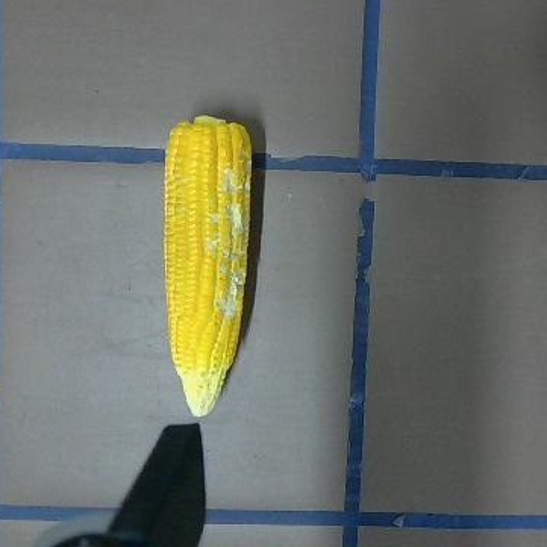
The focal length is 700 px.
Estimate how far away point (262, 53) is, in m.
0.45
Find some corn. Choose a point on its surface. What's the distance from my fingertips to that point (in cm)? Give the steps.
Where the fingertips would meet: pixel (411, 438), depth: about 16.0 cm
Corn: pixel (209, 149), depth: about 40.8 cm
Forward = object depth - fingertip depth = 40.8 - 16.0 = 24.8 cm
Right of the fingertips: about -9.8 cm
Down from the fingertips: about -7.9 cm
Total distance = sqrt(forward^2 + right^2 + down^2) = sqrt(24.8^2 + (-9.8)^2 + (-7.9)^2) = 27.8 cm
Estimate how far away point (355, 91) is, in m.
0.46
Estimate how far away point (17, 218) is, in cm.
45.1
